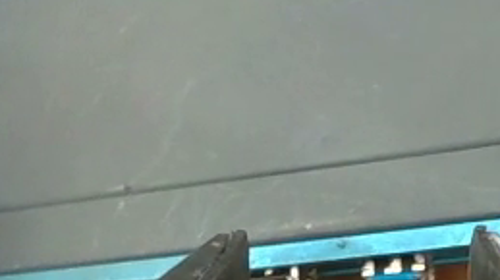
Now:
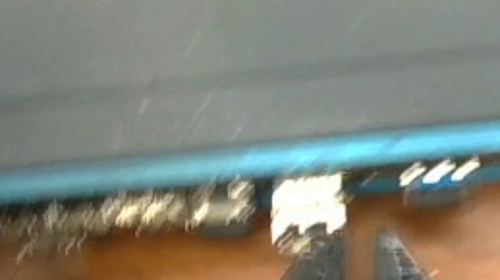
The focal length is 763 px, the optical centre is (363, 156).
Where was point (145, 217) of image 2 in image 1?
moved
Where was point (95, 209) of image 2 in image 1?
moved
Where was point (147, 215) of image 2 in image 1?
moved
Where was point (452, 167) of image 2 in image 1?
moved
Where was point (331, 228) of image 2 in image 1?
moved
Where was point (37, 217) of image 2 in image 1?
moved
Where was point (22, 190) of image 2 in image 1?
moved
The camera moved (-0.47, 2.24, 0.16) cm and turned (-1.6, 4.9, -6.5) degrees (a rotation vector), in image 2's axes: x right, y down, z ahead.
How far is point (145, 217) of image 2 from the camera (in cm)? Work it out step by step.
Match in image 1: it moved, so can't triangulate
Estimated depth ≈ 17.3 cm
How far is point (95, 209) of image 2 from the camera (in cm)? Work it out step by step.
Match in image 1: it moved, so can't triangulate
Estimated depth ≈ 17.0 cm
